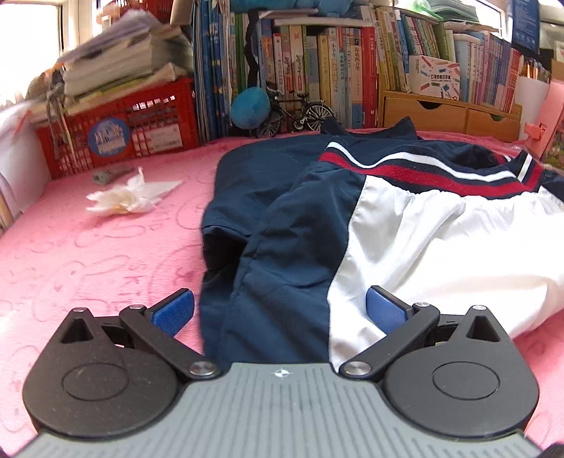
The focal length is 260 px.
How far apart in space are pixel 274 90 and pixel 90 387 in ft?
1.693

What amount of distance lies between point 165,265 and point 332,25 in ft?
1.692

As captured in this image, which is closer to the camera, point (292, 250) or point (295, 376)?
point (295, 376)

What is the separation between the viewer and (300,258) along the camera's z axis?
15.5 centimetres

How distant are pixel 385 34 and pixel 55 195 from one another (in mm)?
757

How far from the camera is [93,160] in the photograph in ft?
1.406

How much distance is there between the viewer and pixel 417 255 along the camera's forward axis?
0.529ft

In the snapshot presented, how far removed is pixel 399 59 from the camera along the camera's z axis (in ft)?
1.541

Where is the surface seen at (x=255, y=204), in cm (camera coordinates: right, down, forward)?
(-1.9, -1.8, 19.4)

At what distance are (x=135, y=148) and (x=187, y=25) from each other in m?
0.253

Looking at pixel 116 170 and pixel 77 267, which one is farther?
pixel 116 170

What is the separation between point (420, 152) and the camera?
0.206 metres

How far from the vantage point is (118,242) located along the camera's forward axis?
0.225 meters

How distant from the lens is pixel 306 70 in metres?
0.462

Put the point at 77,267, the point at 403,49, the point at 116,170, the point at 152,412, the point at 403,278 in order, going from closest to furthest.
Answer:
the point at 152,412 < the point at 403,278 < the point at 77,267 < the point at 116,170 < the point at 403,49

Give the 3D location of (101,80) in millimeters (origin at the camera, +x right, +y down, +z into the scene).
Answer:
(-303, -249, 315)

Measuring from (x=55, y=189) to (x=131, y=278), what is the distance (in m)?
0.403

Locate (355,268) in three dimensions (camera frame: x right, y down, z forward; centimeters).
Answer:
(4.5, 2.5, 15.2)

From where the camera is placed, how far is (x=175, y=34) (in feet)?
1.115

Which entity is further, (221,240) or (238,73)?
(238,73)

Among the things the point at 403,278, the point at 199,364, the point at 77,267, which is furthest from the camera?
the point at 77,267

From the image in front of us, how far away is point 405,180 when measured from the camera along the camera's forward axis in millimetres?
192

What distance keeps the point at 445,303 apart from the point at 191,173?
0.336 meters
